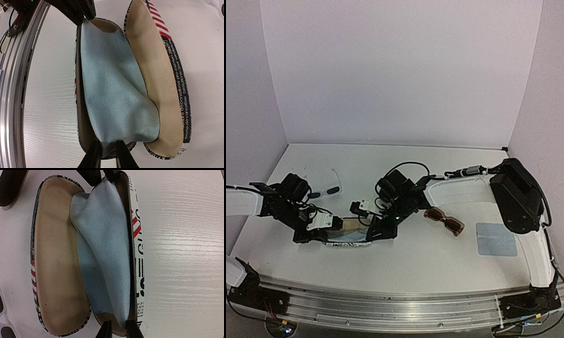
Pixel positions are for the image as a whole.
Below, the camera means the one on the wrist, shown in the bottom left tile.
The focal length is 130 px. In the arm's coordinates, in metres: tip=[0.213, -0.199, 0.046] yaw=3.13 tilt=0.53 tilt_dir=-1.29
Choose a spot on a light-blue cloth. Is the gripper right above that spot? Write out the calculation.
Light-blue cloth: pixel (103, 250)
Going straight down, the gripper lands at: (118, 326)
Error right in the image ≈ -0.013 m
Error up in the image ≈ 0.061 m
Image right, in the arm's axes = (cos(yaw), sin(yaw)) = (cos(3.13), sin(3.13)) = (-1.000, 0.012)
Image up, in the arm's axes = (-sin(yaw), cos(yaw)) = (-0.012, -1.000)
Move = error right × image right + error up × image up = -0.013 × (-1.000, 0.012) + 0.061 × (-0.012, -1.000) = (0.012, -0.061) m
Goal = tip + move = (0.213, -0.199) + (0.012, -0.061) = (0.225, -0.260) m
Distance to move = √(0.012² + (-0.061)²) = 0.062 m
Lined up (within 0.02 m)? 0.062 ≥ 0.02, so no
